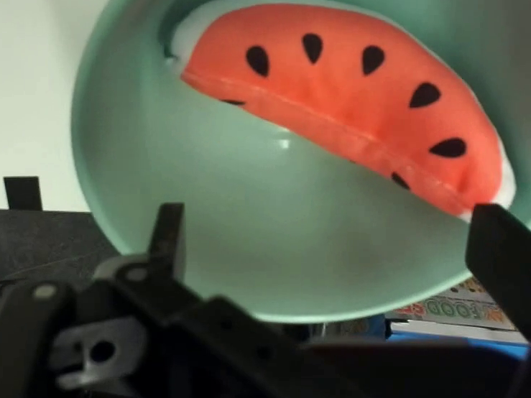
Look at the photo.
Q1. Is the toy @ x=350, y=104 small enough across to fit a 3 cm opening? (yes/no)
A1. no

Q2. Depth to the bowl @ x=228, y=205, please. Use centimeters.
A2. 22.6

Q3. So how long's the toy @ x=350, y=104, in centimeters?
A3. 12.3

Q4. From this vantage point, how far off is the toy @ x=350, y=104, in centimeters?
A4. 18.9

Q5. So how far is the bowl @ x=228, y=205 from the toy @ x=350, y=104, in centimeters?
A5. 6.9

